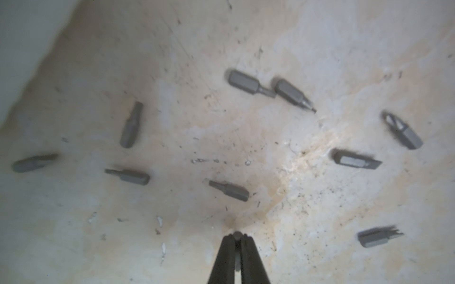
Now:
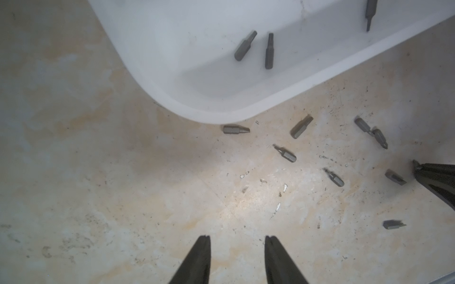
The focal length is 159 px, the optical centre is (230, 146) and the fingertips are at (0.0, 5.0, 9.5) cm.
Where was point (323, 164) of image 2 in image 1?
[205, 171]
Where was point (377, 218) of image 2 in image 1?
[342, 232]
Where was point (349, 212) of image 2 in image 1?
[285, 233]
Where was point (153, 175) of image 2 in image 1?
out of view
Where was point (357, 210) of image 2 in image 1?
[300, 227]
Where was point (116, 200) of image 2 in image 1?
out of view
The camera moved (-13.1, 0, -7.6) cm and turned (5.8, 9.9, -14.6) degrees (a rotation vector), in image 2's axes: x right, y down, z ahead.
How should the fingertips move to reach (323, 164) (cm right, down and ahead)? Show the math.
Match in image 1: (205, 171)
Lens distortion: small
With the camera's turn undone = (205, 171) rotated by (-5.8, -9.9, 14.6) degrees = (167, 178)
Parallax in x = 167 - 323 = -156 px
Pixels from centre = 167 - 230 = -63 px
Depth = (focal length × move right - pixels from centre × move ahead) / parallax = (159 × (-13.1) - (-63) × (-7.6)) / (-156) = (-2082.9 - 478.8) / (-156) = -2561.7 / (-156) = 16.4 cm
Right of the camera ≈ 9.6 cm
Down from the camera ≈ 1.7 cm
From the fingertips = (right, down, depth) - fingertips = (9.6, 1.7, 16.4) - (0.0, 5.0, 9.5) = (9.6, -3.3, 6.9) cm
Would the fingertips close on that exact spot? no
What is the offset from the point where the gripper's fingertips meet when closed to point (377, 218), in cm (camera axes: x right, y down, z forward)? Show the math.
Match in image 1: (342, 232)
Lens distortion: small
With the camera's turn undone = (342, 232) rotated by (-5.8, -9.9, 14.6) degrees = (286, 267)
Parallax in x = 286 - 377 = -91 px
Pixels from centre = 286 - 230 = 56 px
Depth = (focal length × move right - pixels from centre × move ahead) / parallax = (159 × (-13.1) - 56 × (-7.6)) / (-91) = (-2082.9 - (-425.6)) / (-91) = -1657.3 / (-91) = 18.2 cm
Right of the camera ≈ 16.8 cm
Down from the camera ≈ 7.7 cm
From the fingertips = (right, down, depth) - fingertips = (16.8, 7.7, 18.2) - (0.0, 5.0, 9.5) = (16.8, 2.7, 8.7) cm
Would the fingertips close on that exact spot? no
